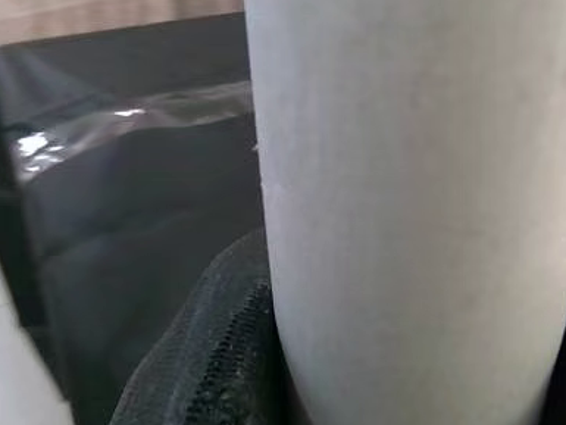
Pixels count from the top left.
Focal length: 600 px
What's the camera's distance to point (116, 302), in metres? 0.294
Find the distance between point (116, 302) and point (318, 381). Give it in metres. 0.243
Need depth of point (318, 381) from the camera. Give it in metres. 0.066
